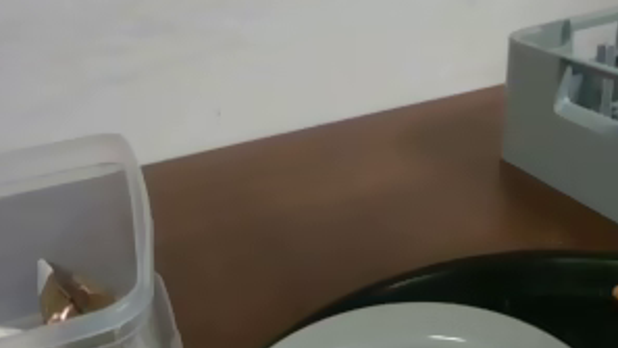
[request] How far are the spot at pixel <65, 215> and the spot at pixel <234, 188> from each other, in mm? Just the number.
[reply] 174
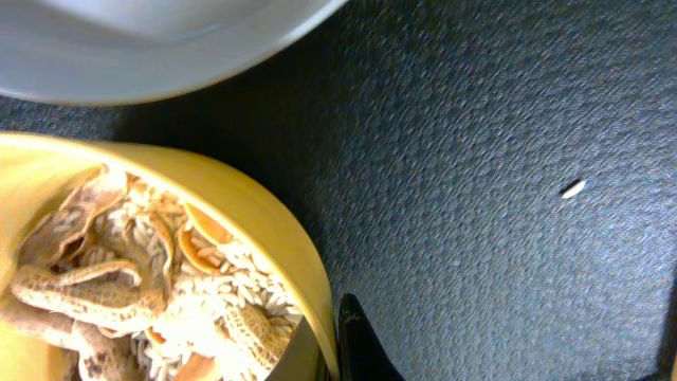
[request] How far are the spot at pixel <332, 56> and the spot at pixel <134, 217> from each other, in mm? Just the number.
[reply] 76
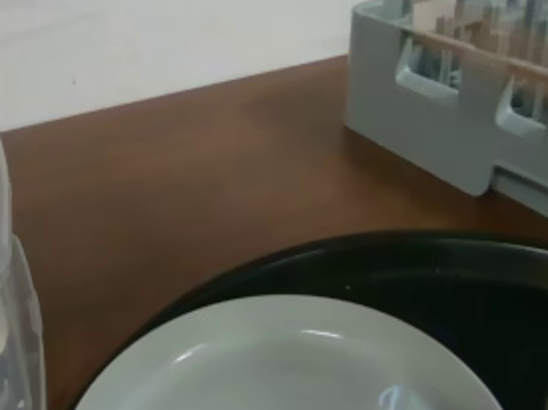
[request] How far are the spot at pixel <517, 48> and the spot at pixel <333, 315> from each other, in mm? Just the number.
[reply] 396
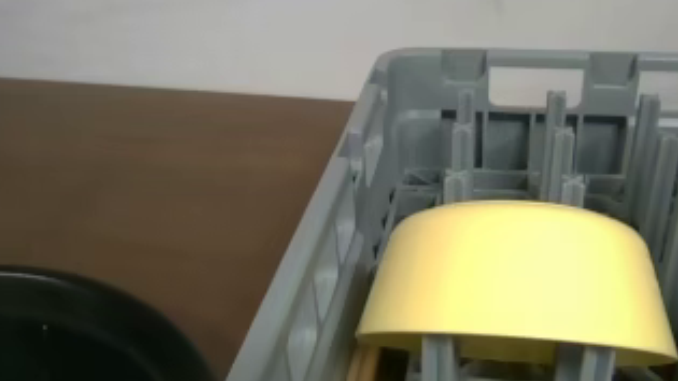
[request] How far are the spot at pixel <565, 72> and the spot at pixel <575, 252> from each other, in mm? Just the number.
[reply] 264
